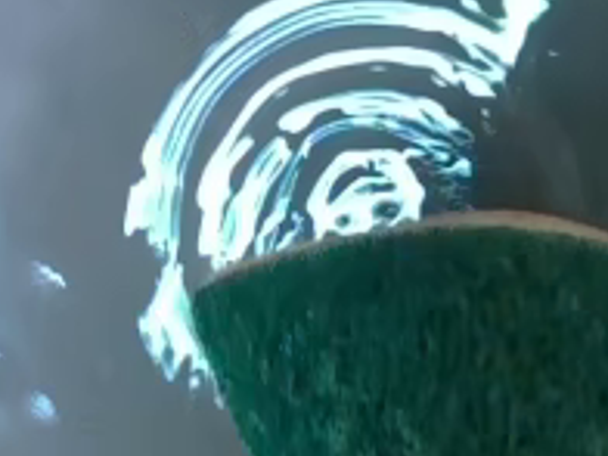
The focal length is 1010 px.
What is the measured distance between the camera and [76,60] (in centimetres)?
19.9

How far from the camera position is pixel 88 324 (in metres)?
0.20

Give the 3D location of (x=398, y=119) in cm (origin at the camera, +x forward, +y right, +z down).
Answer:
(18.9, 1.8, -2.0)

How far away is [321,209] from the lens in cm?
19.3

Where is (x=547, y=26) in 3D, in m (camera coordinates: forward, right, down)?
(0.183, 0.045, -0.037)

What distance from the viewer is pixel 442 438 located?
8.1cm

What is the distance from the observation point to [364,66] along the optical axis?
0.19 metres

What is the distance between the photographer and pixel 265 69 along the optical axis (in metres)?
0.19

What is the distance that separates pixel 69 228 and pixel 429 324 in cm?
12.9

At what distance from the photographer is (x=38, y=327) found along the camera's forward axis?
0.676ft

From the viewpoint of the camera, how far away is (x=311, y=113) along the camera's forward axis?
0.19 meters

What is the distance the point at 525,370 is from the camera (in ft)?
0.27

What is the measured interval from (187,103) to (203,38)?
0.01 m

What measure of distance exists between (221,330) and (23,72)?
12.0 centimetres

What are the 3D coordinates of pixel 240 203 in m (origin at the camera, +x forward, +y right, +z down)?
(0.196, -0.011, -0.005)

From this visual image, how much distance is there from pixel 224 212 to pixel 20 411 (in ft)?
0.19

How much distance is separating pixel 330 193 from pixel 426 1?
4.0cm

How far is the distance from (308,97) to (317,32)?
1.2 centimetres
